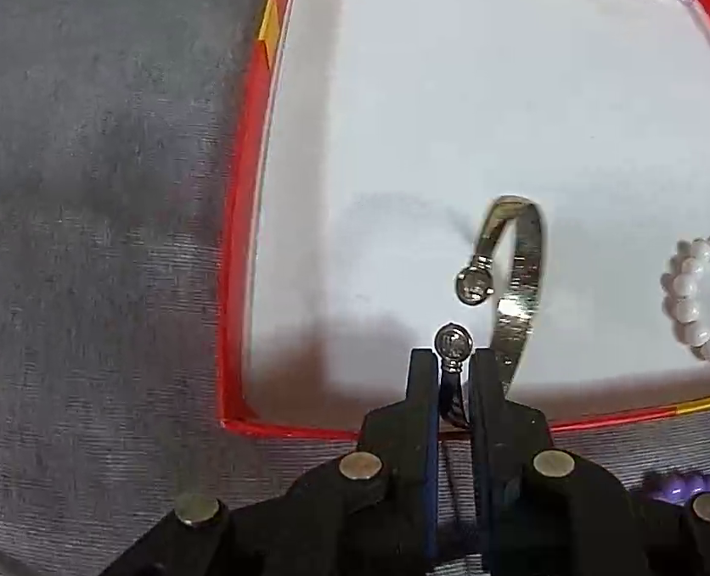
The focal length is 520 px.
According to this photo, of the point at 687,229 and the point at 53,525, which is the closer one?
the point at 53,525

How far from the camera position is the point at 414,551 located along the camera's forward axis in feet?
0.231

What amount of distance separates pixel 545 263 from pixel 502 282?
1.8 cm

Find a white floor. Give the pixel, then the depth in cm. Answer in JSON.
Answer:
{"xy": [517, 87], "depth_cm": 19.9}

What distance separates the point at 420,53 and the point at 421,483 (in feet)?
0.584

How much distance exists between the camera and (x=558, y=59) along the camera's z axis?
0.689 ft

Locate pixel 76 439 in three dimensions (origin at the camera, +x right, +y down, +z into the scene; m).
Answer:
(-0.081, 0.045, 0.130)

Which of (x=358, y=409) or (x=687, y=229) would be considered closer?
(x=358, y=409)

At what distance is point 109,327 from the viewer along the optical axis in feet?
0.479

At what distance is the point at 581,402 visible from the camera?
151 millimetres

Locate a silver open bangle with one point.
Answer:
[522, 277]

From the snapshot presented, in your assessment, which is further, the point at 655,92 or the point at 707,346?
the point at 655,92

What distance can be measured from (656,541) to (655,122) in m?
0.203

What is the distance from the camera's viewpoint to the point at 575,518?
2.57 inches

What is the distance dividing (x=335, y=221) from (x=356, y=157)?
0.027m

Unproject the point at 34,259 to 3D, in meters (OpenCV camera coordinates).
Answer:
(-0.108, -0.006, 0.150)

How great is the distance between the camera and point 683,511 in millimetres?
66

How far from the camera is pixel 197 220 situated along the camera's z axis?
0.543 ft

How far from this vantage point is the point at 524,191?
0.179 m
